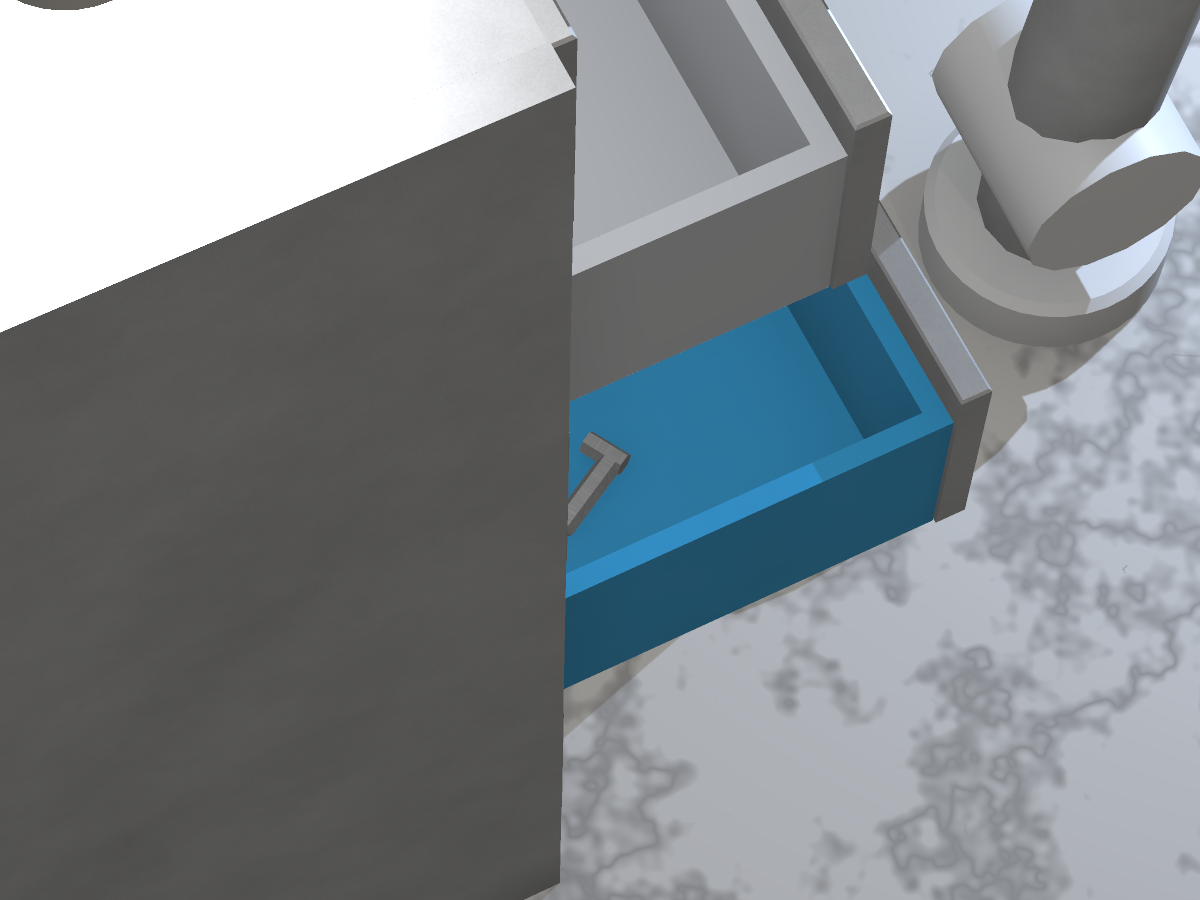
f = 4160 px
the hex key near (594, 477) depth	1.50 meters.
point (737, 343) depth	1.53 meters.
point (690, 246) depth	1.20 meters.
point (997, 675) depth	1.62 meters.
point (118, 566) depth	1.15 meters.
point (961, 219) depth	1.67 meters.
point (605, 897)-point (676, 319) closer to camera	Point (676, 319).
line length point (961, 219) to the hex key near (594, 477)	0.25 meters.
